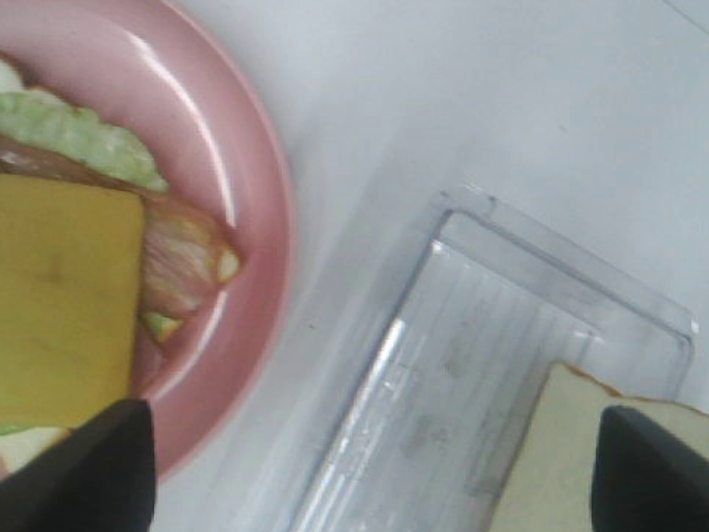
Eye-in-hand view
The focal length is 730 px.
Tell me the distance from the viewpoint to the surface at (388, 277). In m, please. Somewhere near 0.324 metres.
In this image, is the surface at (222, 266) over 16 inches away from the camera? no
